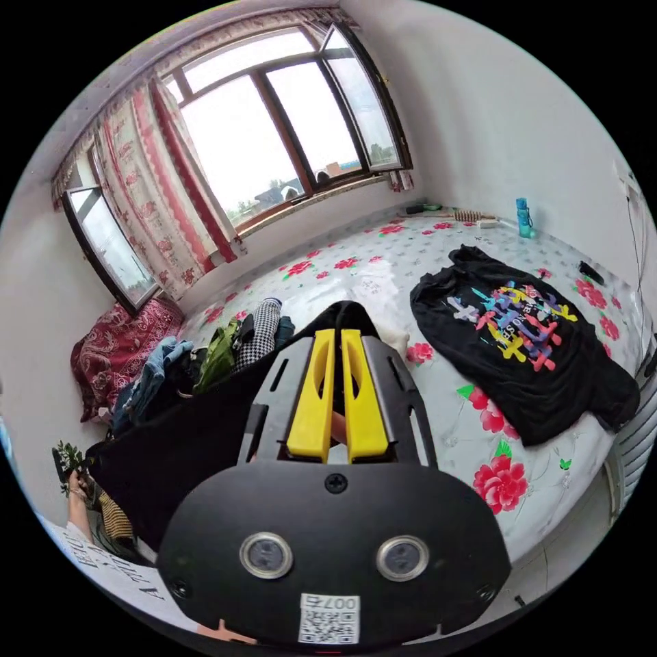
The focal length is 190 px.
<question>From where the camera sits, does the point at column 282, row 303 lie nearer than the point at column 204, row 278?
[a] No
[b] Yes</question>
<answer>[b] Yes</answer>
<question>If I'm looking through this camera, how far away is the point at column 337, row 196?
[a] 1.32 metres
[b] 4.00 metres
[c] 2.76 metres
[d] 1.91 metres</question>
<answer>[a] 1.32 metres</answer>
<question>Is the point at column 337, row 450 nearer than 0.6 metres to the camera or not?
[a] Yes
[b] No</question>
<answer>[a] Yes</answer>
<question>Find the distance between the point at column 225, row 259 and the camera.
[a] 1.38 metres
[b] 2.15 metres
[c] 3.34 metres</question>
<answer>[a] 1.38 metres</answer>
